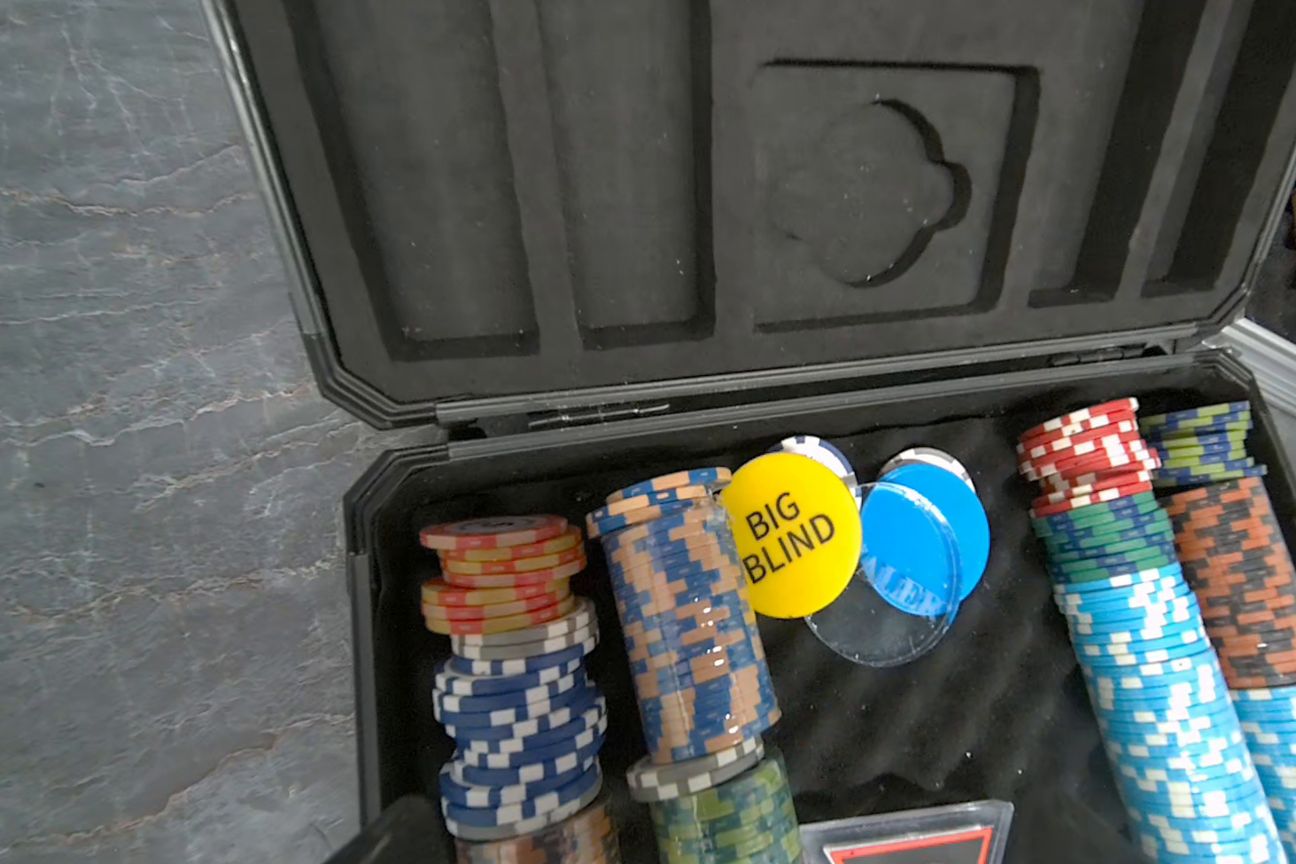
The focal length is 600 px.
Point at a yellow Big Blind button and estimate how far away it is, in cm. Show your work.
Pixel: (787, 502)
Edge pixels: (775, 454), (819, 610)
Apparent size = √((819 − 775)² + (610 − 454)²) = 162 px
Physical size ≈ 4.5 cm
Distance from the camera = focal length × physical size ÷ apparent size = 600 × 4.5 ÷ 162 = 16.7 cm
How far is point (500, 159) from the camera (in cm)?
16.0
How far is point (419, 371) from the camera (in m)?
0.16
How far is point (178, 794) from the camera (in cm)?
17.5
